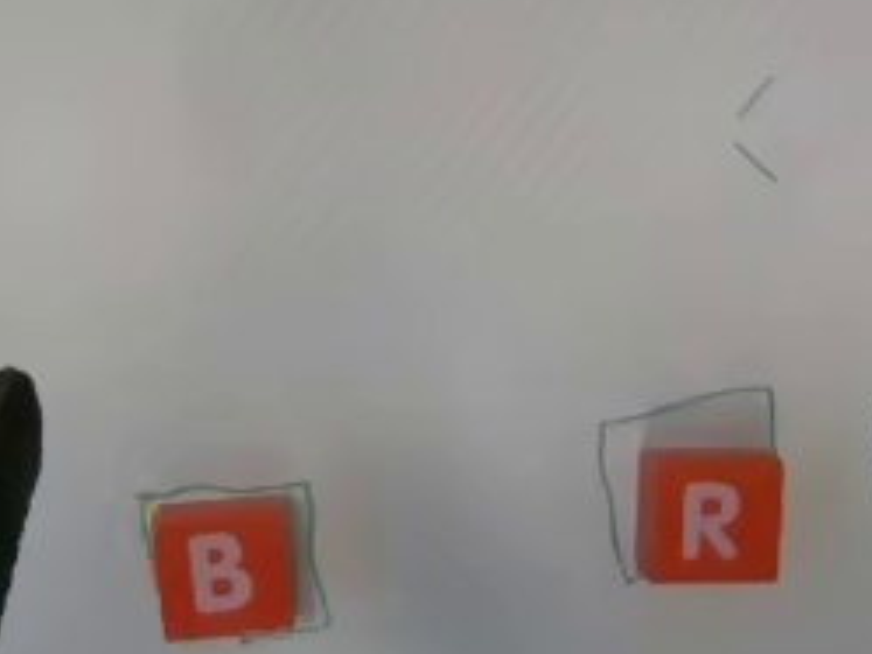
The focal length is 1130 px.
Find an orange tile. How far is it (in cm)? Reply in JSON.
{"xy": [709, 515], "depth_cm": 25.6}
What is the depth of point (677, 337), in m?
0.265
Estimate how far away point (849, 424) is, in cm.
27.0
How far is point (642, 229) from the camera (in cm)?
26.1
